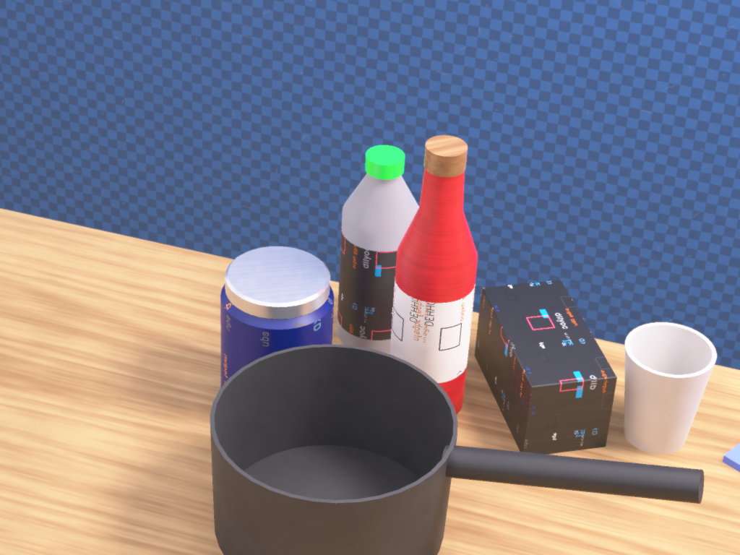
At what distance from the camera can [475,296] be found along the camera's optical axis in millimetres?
1851

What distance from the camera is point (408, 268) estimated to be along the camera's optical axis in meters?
1.24

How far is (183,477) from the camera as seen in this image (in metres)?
1.25

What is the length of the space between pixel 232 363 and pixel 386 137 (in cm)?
55.3

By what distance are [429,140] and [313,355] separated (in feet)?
0.58

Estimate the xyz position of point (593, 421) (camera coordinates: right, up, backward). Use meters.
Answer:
(0.169, -0.109, -1.278)

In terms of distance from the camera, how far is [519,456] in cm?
112.5

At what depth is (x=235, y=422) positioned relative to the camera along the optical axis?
3.982 ft

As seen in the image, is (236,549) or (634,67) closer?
(236,549)

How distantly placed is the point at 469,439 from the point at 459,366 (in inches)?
2.25

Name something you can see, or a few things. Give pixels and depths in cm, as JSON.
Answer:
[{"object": "bottle", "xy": [373, 249], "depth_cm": 132.1}, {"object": "box", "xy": [544, 368], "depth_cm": 126.2}]

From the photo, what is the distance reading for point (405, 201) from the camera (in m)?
1.32

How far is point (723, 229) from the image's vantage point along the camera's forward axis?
5.623 feet

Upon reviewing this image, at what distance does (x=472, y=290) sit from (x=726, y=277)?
0.56 meters

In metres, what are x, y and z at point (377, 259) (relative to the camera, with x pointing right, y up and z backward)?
(0.006, 0.014, -1.325)

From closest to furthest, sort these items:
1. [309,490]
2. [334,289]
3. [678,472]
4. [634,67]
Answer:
[678,472]
[309,490]
[334,289]
[634,67]

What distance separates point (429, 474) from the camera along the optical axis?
3.668ft

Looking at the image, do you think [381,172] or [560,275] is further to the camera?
[560,275]
